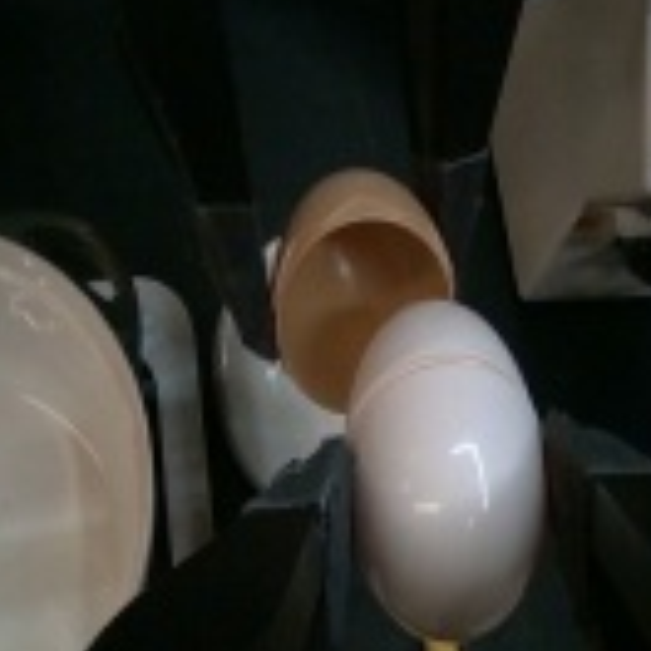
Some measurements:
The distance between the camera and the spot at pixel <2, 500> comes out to 25 cm.
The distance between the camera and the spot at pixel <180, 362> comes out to 29 cm.
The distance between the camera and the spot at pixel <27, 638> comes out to 24 cm.
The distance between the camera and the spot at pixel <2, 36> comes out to 34 cm.
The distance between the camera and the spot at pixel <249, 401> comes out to 27 cm.
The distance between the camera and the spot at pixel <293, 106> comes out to 35 cm.
